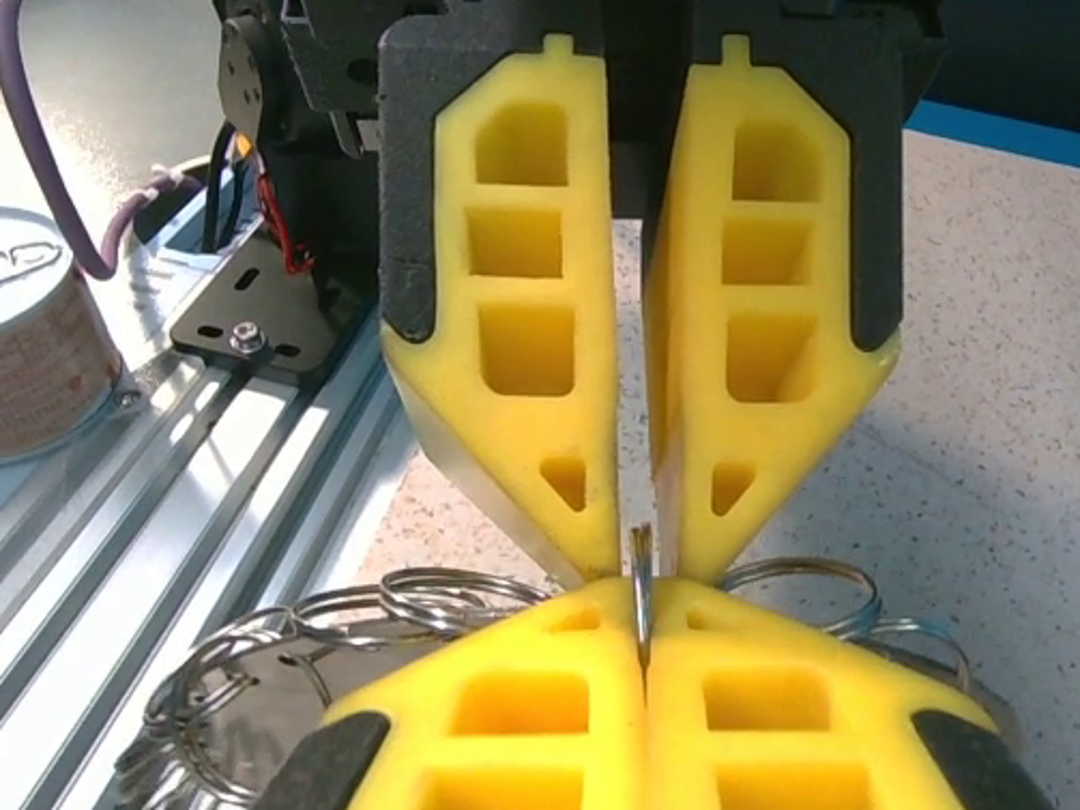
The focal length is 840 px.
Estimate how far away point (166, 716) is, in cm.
25.1
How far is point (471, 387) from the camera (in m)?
0.092
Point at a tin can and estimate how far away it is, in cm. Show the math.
Position in the image: (33, 359)
Edges: (33, 213), (33, 454)
Size in the image = 454 - 213 = 241 px
Real size: about 9.0 cm
Depth = focal length * real size / size in the image = 840 * 9.0 / 241 = 31.4 cm
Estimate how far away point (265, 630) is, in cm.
27.7
